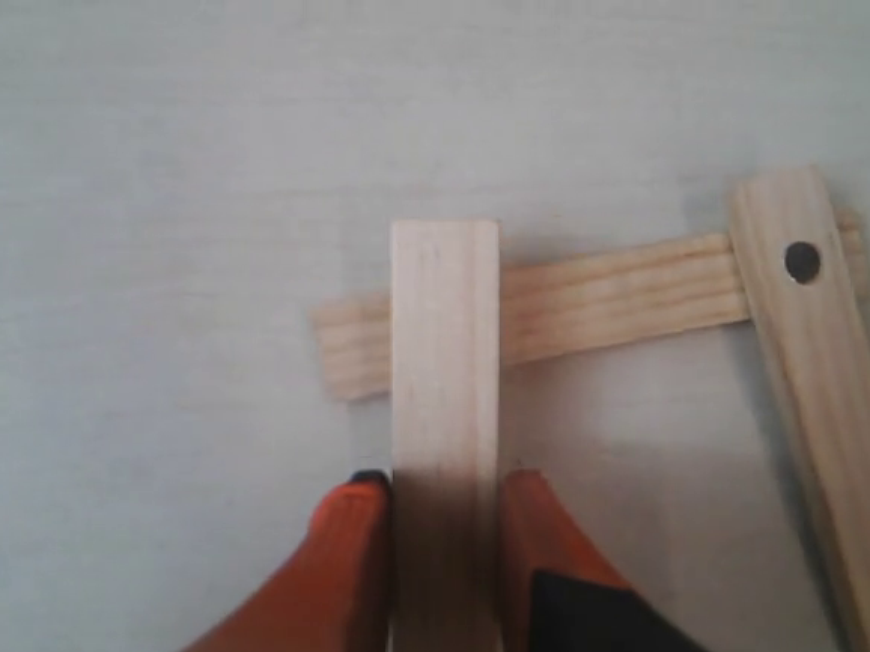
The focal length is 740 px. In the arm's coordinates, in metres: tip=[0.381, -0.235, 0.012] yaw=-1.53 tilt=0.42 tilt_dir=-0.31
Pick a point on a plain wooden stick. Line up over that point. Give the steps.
Plain wooden stick: at (819, 360)
Spot straight below the gripper: (450, 525)
Gap right in the picture ≈ 0.067 m
Gap up in the picture ≈ 0.026 m
Picture right, in the arm's axes = (cos(yaw), sin(yaw)) = (cos(-1.53), sin(-1.53)) = (0.041, -0.999)
Picture up, in the arm's axes = (-sin(yaw), cos(yaw)) = (0.999, 0.041)
Move = gap right × picture right + gap up × picture up = 0.067 × (0.041, -0.999) + 0.026 × (0.999, 0.041) = (0.029, -0.066) m
Goal = tip + move = (0.381, -0.235) + (0.029, -0.066) = (0.410, -0.301) m
Length of the move = √(0.029² + (-0.066)²) = 0.072 m
Lined up before moving (within 0.02 m)? 0.072 ≥ 0.02, so no
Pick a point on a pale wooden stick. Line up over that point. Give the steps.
Pale wooden stick: at (444, 259)
Spot straight below the gripper: (450, 525)
Gap right in the picture ≈ -0.002 m
Gap up in the picture ≈ 0.041 m
Picture right, in the arm's axes = (cos(yaw), sin(yaw)) = (cos(-1.53), sin(-1.53)) = (0.041, -0.999)
Picture up, in the arm's axes = (-sin(yaw), cos(yaw)) = (0.999, 0.041)
Move = gap right × picture right + gap up × picture up = -0.002 × (0.041, -0.999) + 0.041 × (0.999, 0.041) = (0.041, 0.004) m
Goal = tip + move = (0.381, -0.235) + (0.041, 0.004) = (0.422, -0.231) m
Length of the move = √(0.041² + 0.004²) = 0.041 m
Lined up before moving (within 0.02 m)? 0.041 ≥ 0.02, so no
